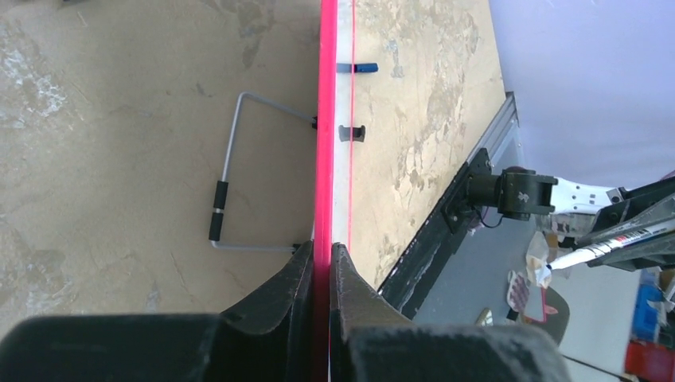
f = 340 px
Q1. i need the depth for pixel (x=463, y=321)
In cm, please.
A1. Around 73.8 centimeters.

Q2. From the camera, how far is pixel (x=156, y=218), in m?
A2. 0.292 meters.

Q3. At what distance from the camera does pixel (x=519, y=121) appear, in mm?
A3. Roughly 841 millimeters.

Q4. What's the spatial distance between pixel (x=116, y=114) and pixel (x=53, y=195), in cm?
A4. Somewhere around 7.4 centimeters.

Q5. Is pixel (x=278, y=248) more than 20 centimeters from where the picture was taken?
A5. yes

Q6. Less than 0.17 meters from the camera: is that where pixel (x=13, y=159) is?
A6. no

